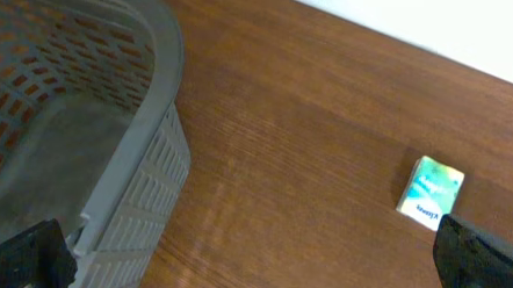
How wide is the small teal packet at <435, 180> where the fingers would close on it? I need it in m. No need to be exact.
For the small teal packet at <435, 180>, the width is 0.05m.
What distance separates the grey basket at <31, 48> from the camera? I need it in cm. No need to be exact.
Along the camera's viewing axis, the grey basket at <31, 48> is 43cm out.
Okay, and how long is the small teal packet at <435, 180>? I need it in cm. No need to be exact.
The true length of the small teal packet at <435, 180>, not its pixel size, is 8cm.
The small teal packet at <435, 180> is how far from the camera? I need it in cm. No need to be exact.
The camera is separated from the small teal packet at <435, 180> by 46cm.
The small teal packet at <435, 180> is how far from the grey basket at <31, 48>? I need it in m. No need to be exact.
In the real scene, the grey basket at <31, 48> and the small teal packet at <435, 180> are separated by 0.50m, point to point.
